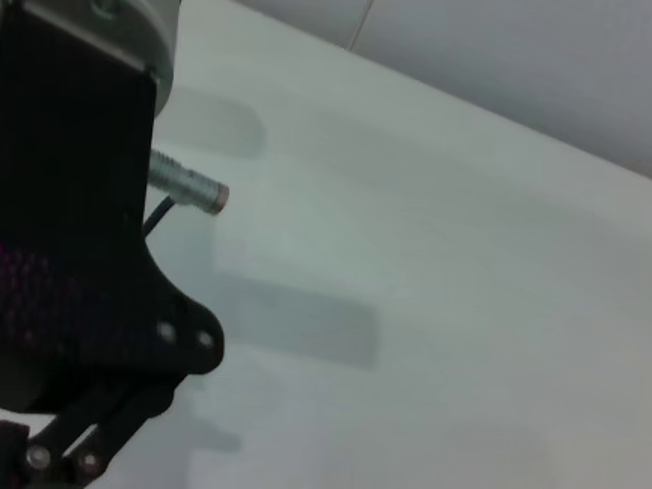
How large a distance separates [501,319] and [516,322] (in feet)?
0.034

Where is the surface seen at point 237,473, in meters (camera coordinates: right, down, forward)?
(-0.035, 0.091, 0.361)

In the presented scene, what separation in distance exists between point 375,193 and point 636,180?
259 mm

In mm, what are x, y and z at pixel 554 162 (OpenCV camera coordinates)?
(166, -60, 671)

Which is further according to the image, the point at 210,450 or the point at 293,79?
the point at 293,79

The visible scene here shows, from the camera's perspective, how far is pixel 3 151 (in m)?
0.195

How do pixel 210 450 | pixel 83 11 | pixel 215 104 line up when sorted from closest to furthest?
pixel 83 11
pixel 210 450
pixel 215 104

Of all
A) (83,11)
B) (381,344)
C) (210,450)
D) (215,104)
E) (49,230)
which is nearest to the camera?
(49,230)

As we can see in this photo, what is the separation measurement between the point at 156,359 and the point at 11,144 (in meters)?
0.057

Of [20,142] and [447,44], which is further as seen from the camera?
[447,44]

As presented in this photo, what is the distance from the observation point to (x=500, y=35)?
63.2 cm

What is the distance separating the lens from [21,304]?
176mm

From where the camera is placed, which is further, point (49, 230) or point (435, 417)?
point (435, 417)

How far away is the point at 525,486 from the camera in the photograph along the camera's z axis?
42.0 centimetres

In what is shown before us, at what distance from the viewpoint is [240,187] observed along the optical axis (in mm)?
496

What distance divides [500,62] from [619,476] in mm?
311

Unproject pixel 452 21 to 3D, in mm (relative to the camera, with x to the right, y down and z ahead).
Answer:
(86, -152, 629)

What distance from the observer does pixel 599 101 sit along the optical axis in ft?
2.163

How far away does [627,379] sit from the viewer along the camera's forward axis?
51.0 cm

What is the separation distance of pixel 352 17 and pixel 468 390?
29.8 cm

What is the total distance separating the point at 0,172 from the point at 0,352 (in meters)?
0.040

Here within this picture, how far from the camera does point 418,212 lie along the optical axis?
1.807 feet

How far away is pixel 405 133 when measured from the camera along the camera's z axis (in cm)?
61.3
